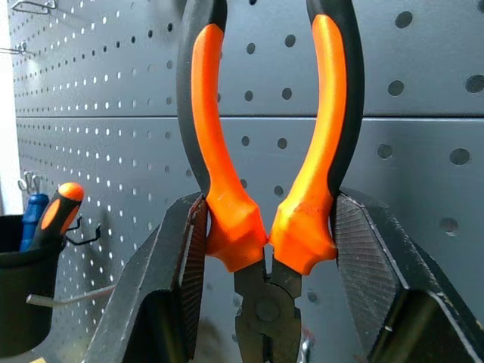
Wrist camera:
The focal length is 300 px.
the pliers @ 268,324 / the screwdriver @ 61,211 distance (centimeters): 25
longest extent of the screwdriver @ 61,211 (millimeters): 70
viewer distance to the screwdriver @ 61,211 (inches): 11
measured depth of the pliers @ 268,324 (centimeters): 9
